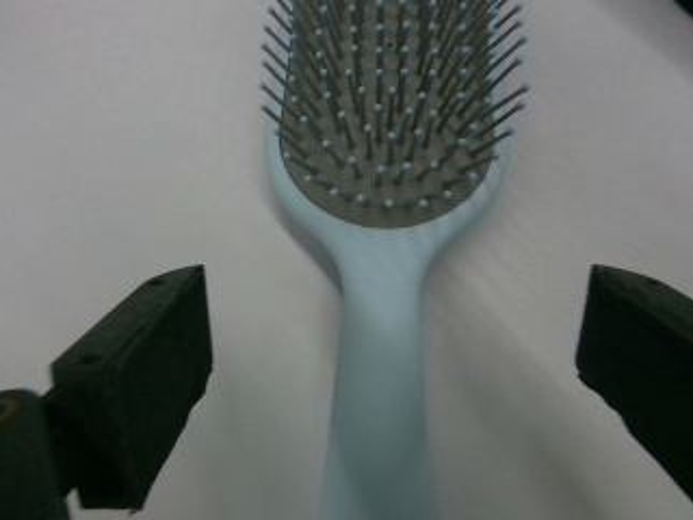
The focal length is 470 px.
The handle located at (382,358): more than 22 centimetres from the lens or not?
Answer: no
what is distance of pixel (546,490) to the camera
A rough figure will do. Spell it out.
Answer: twelve centimetres
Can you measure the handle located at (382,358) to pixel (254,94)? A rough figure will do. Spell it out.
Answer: ten centimetres
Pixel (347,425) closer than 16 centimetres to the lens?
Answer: yes
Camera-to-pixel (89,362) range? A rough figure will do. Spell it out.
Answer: six centimetres
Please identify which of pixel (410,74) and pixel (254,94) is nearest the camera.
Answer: pixel (410,74)
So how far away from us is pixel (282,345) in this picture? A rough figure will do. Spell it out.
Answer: fourteen centimetres
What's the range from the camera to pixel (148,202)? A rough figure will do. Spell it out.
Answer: fifteen centimetres
